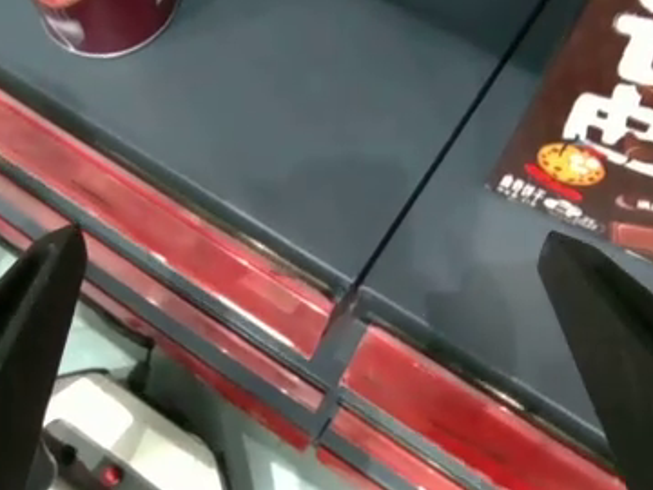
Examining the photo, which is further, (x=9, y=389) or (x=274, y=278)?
(x=274, y=278)

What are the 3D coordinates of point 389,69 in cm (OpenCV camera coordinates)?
(2.6, -7.6, 26.2)

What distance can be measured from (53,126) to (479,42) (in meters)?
0.190

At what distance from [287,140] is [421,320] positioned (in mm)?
93

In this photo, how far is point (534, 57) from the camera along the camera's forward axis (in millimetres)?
259

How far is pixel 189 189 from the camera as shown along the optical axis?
0.814 ft

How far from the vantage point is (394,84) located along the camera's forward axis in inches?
10.24

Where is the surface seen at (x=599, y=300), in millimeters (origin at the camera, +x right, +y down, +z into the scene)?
(46, 9, 103)

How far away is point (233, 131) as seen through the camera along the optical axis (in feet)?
0.835

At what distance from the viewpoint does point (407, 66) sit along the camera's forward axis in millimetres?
263

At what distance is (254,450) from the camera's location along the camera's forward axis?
1.110 m

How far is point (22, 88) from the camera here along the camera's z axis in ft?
0.860

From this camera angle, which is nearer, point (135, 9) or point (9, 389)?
point (9, 389)

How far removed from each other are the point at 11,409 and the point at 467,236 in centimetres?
18.9

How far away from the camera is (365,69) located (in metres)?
0.263

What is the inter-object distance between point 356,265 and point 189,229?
0.073m

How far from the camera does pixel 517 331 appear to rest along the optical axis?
0.231 metres

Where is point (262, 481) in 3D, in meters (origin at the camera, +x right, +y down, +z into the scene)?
(-0.123, 0.447, 1.097)

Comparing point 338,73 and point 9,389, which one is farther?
point 338,73

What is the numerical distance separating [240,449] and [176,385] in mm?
173
